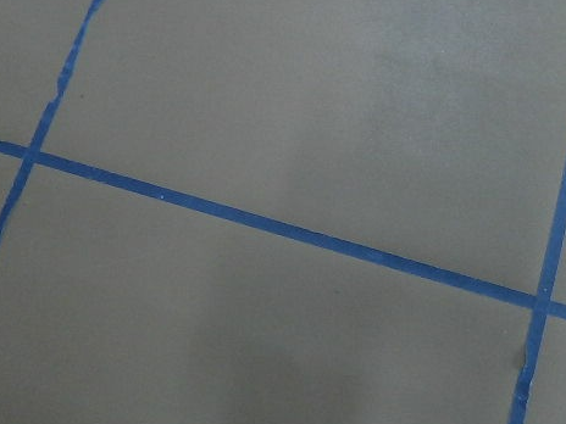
[INFO] the surface at (448, 329) distance from viewpoint: 395 millimeters.
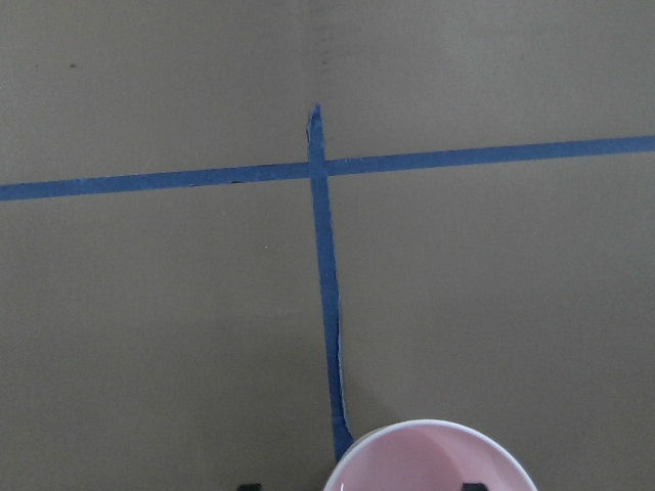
[INFO] the surface at (291, 352) distance from viewpoint: 250 millimeters.
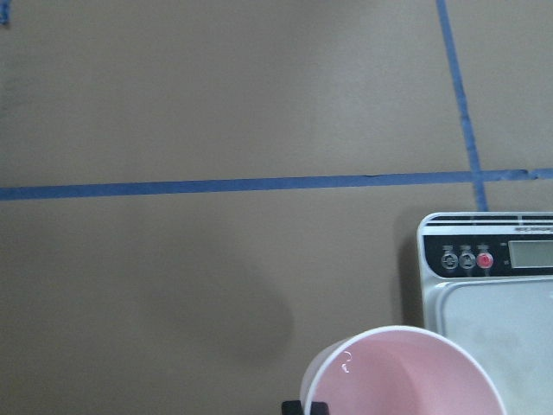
[INFO] the surface at (412, 338) distance from viewpoint: 207 millimeters.
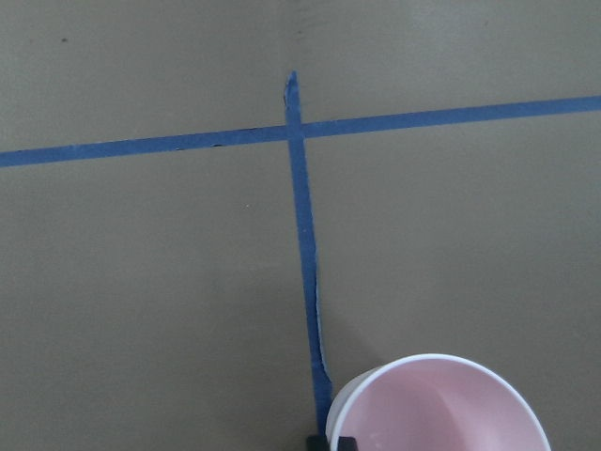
[INFO] the surface at (138, 326) distance from viewpoint: 243 millimeters.
